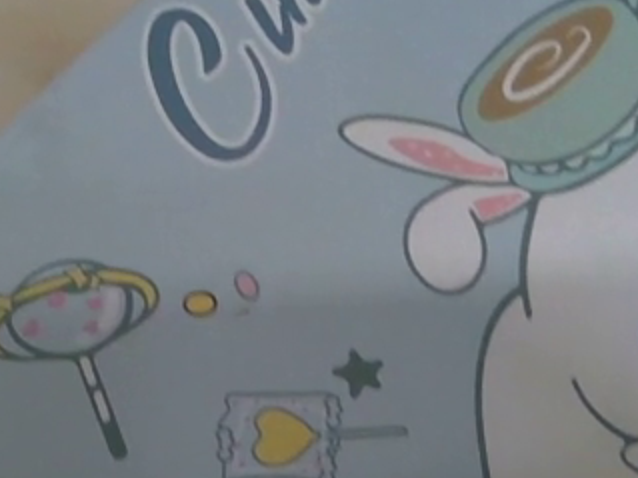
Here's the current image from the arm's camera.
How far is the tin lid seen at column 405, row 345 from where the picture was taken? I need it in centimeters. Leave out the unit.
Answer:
9.8
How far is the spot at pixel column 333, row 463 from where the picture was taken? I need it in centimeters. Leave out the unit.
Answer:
9.3
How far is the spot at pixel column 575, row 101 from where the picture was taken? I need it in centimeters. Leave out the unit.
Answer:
10.9
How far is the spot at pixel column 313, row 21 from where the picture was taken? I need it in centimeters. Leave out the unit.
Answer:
10.9
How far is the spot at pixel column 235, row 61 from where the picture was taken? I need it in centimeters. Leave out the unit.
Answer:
10.5
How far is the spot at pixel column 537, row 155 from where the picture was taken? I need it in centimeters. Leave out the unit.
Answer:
10.7
